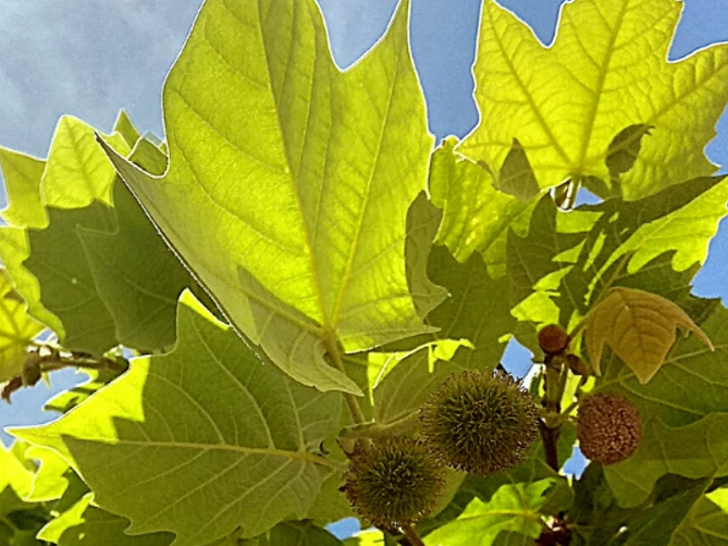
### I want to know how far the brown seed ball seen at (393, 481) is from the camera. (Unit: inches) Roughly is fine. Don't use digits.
Sixteen inches

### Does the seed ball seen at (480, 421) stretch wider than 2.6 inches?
No

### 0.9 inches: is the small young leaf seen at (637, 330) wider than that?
Yes

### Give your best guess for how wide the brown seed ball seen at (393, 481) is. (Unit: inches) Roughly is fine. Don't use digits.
One inch

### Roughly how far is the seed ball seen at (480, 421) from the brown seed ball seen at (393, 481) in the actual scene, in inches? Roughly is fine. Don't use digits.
One inch

